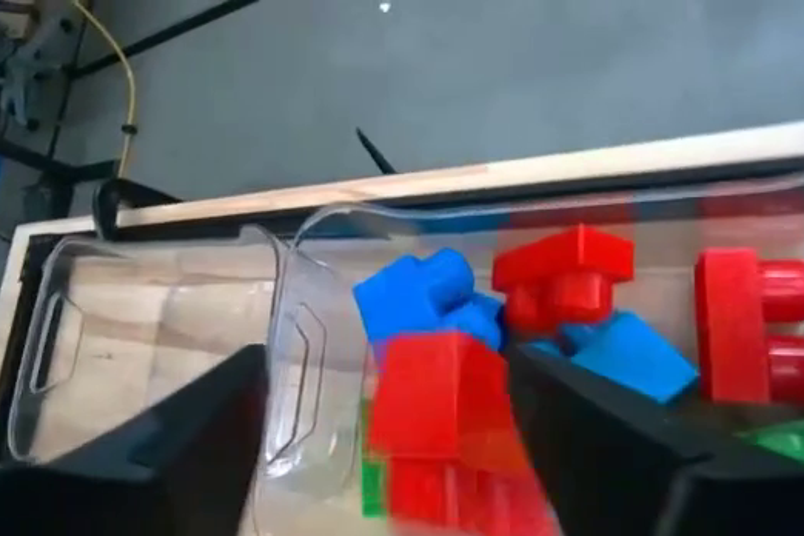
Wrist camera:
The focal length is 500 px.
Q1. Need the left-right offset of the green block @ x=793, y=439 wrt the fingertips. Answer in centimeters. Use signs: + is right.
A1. 15.6

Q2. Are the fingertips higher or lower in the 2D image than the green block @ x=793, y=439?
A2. higher

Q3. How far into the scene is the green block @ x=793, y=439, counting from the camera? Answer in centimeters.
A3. 18.5

